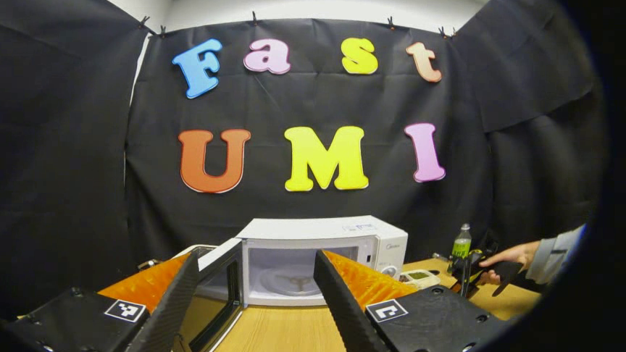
The white microwave at (324,232) or the spot at pixel (282,38): which one is nearer the camera?
(1) the spot at pixel (282,38) (2) the white microwave at (324,232)
Answer: 2
Range to the spot at pixel (319,227)?
(1) 591 millimeters (2) 1133 millimeters
Answer: 1
Could you estimate how far the spot at pixel (401,232) is from the camera?
(1) 1058 millimeters (2) 495 millimeters
Answer: 2
Checking: how far is the spot at pixel (394,145) from my camera right now?
(1) 510 millimeters (2) 930 millimeters (3) 280 millimeters
Answer: 2
Camera-to-spot at pixel (289,325) range?
(1) 690 millimeters (2) 1122 millimeters (3) 425 millimeters
Answer: 3
how far the spot at pixel (348,179) from the white microwave at (324,232)
(1) 416 millimeters (2) 711 millimeters
Answer: 1
Please report the distance between the lens and the spot at pixel (265,311).
(1) 481 millimeters (2) 994 millimeters
Answer: 1
